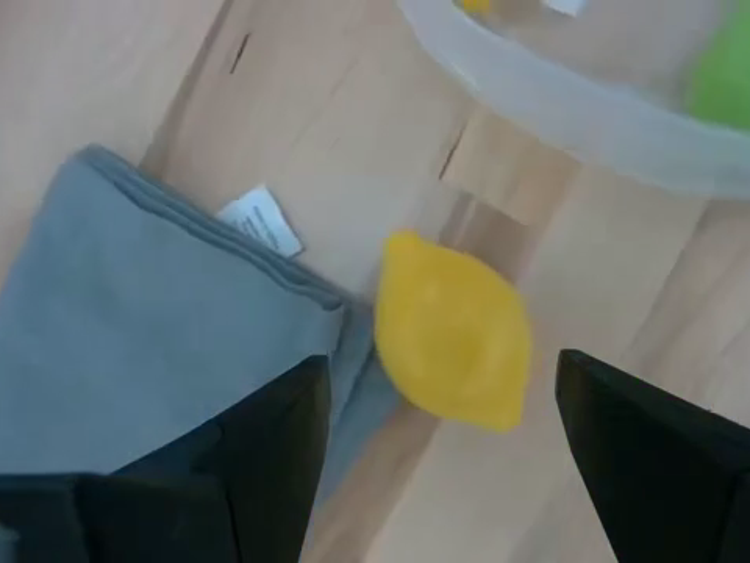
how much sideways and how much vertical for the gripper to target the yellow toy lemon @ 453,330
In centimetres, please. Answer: The sideways and vertical offset from the gripper's axis to the yellow toy lemon @ 453,330 is 0.5 centimeters right and 0.1 centimeters up.
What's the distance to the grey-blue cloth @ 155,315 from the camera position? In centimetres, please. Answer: The grey-blue cloth is at a depth of 16.0 centimeters.
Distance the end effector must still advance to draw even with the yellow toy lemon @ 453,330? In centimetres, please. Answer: To be level with the yellow toy lemon @ 453,330, the gripper must still advance 2.2 centimeters.
